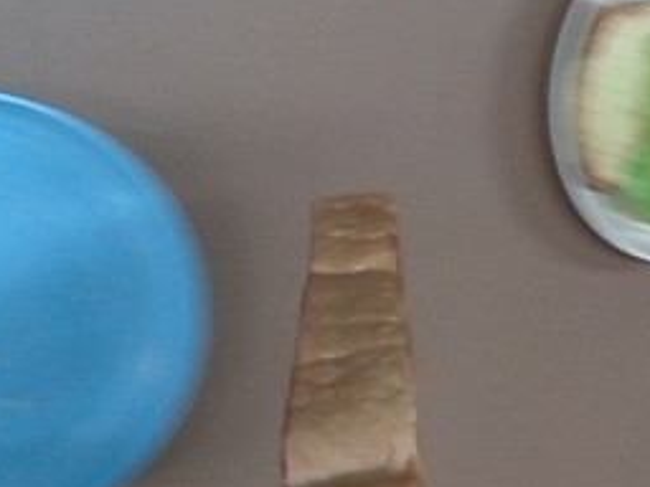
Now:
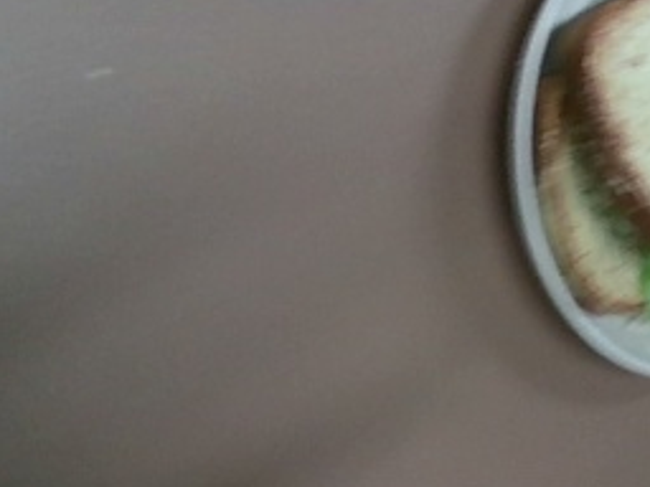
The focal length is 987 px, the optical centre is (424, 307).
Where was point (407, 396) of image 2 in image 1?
[434, 187]
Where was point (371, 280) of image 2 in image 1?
[436, 95]
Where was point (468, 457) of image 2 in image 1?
[461, 251]
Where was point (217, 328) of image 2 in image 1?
[326, 81]
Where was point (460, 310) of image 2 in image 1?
[489, 144]
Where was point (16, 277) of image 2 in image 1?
out of view
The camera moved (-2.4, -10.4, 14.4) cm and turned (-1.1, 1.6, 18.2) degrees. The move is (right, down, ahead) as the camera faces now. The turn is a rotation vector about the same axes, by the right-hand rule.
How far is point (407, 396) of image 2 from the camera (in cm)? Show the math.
Match in image 1: (434, 187)
Lens distortion: small
Without the rotation = (434, 187) rotated by (1.1, -1.6, -18.2) degrees = (366, 175)
Parallax in y = 175 - 396 = -221 px
Pixels from centre = 175 - 307 = -132 px
Depth = (focal length * move down - pixels from centre * move ahead) / parallax = (987 * (-10.4) - (-132) * 14.4) / (-221) = (-10264.8 - (-1900.8)) / (-221) = -8364 / (-221) = 37.8 cm
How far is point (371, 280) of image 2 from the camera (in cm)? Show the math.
Match in image 1: (436, 95)
Lens distortion: small
Without the rotation = (436, 95) rotated by (1.1, -1.6, -18.2) degrees = (339, 86)
Parallax in y = 86 - 280 = -194 px
Pixels from centre = 86 - 307 = -221 px
Depth = (focal length * move down - pixels from centre * move ahead) / parallax = (987 * (-10.4) - (-221) * 14.4) / (-194) = (-10264.8 - (-3182.4)) / (-194) = -7082.4 / (-194) = 36.5 cm
